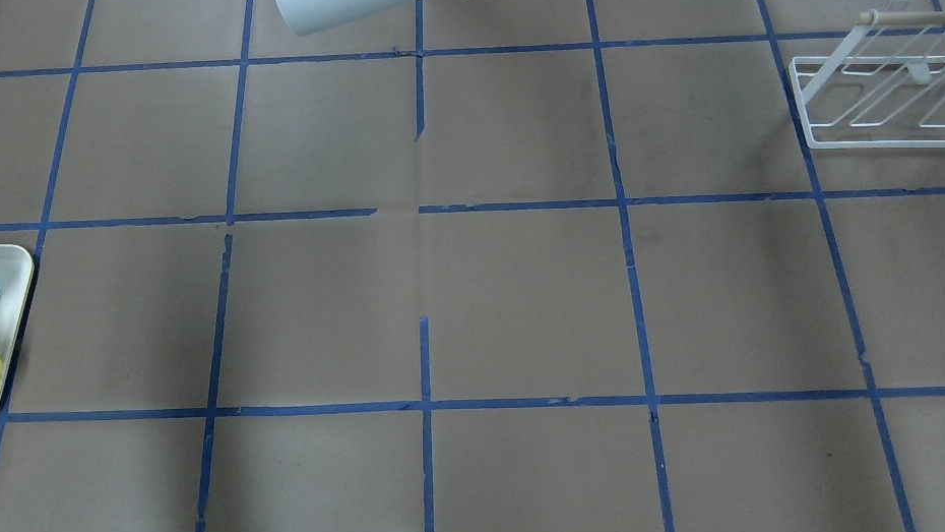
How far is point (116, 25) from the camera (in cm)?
103.6
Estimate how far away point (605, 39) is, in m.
0.98
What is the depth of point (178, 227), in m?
0.90
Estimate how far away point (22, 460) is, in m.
0.78
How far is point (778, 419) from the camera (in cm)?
76.4
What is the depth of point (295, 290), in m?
0.85
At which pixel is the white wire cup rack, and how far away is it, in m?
(890, 91), 0.896 m
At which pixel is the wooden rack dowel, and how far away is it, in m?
(864, 17), 0.760 m
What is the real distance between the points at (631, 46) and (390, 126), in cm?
34.8
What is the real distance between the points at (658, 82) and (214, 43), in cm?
61.4
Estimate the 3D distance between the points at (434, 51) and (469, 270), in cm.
32.6
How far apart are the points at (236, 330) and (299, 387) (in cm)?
10.3
